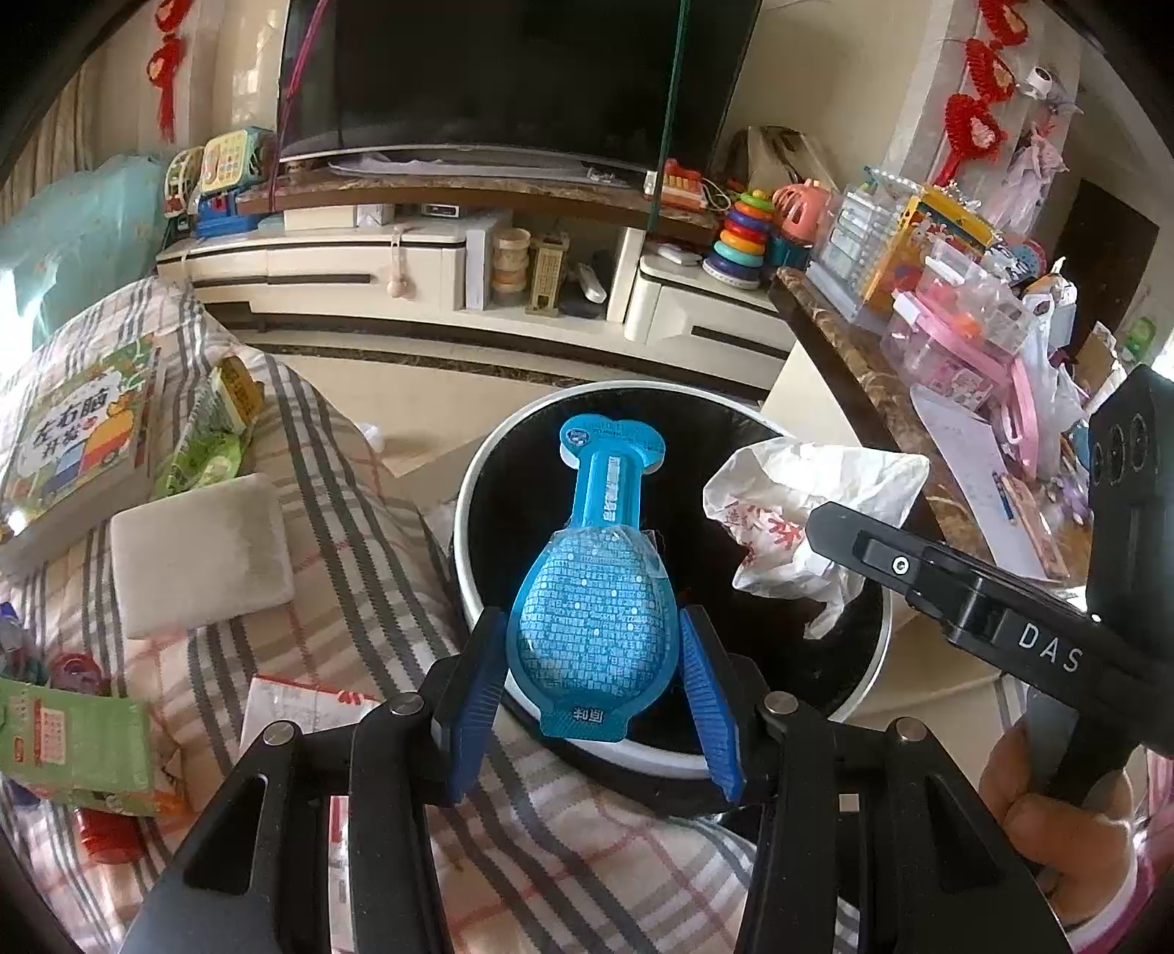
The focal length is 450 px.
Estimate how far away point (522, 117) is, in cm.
78.4
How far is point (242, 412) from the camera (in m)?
0.185
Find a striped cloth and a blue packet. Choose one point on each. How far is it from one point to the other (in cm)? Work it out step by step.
Striped cloth: at (548, 862), depth ≈ 11.3 cm
Blue packet: at (593, 637), depth ≈ 10.6 cm
Offset in the image plane ≈ 8.6 cm
Depth offset = 11.3 − 10.6 = 0.7 cm
Straight-line distance = √(offset in the image plane² + depth offset²) = √(8.6² + 0.7²) = 8.6 cm
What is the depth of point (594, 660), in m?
0.103
